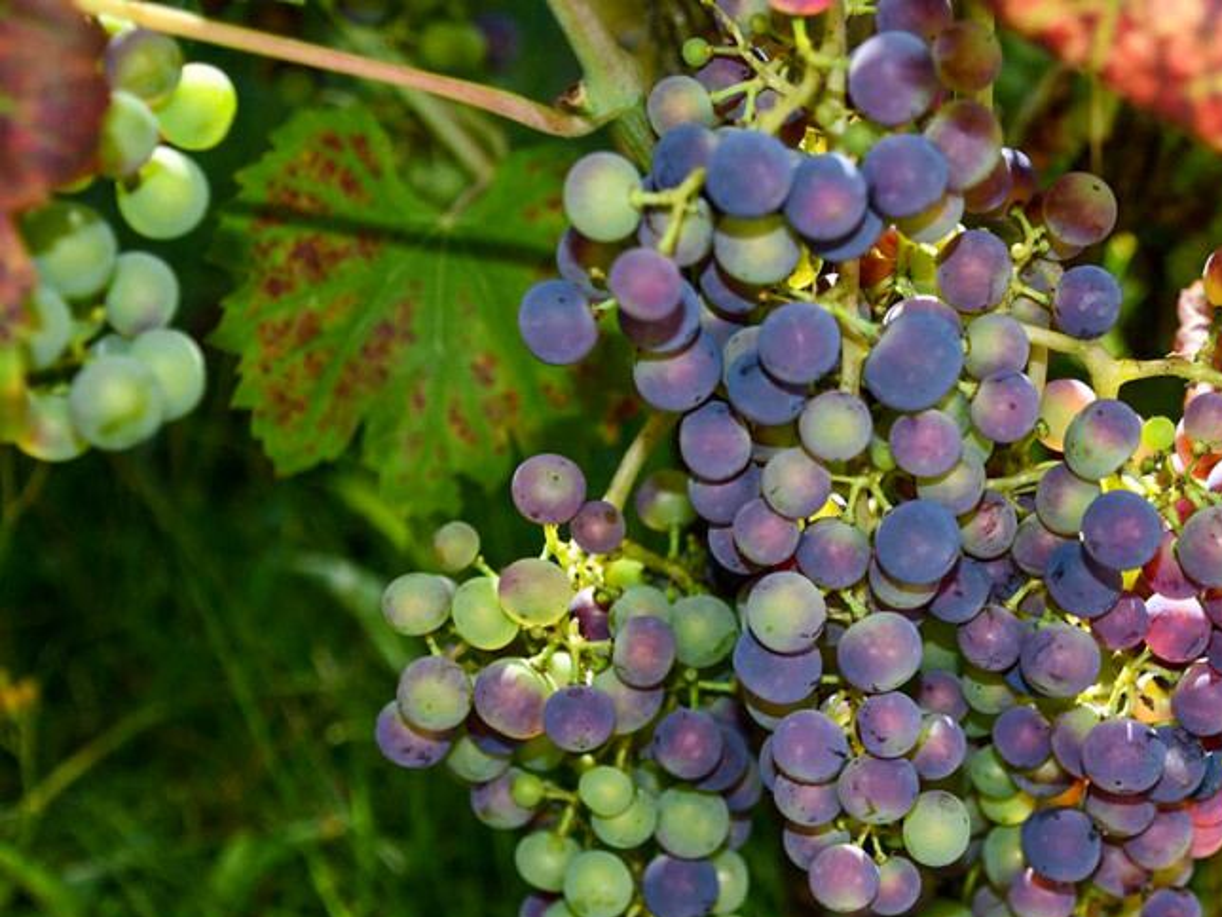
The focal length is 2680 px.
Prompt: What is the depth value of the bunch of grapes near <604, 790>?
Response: The z-distance from the camera to the bunch of grapes near <604, 790> is 44.9 centimetres.

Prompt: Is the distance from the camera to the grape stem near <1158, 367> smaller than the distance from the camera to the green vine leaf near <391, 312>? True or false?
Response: true

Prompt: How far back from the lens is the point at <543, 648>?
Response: Relative to the camera, the point at <543, 648> sits at a depth of 44.9 centimetres.

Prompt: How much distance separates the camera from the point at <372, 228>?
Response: The point at <372, 228> is at a depth of 52.7 centimetres.

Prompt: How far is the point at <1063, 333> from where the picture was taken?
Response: The point at <1063, 333> is at a depth of 43.6 centimetres.

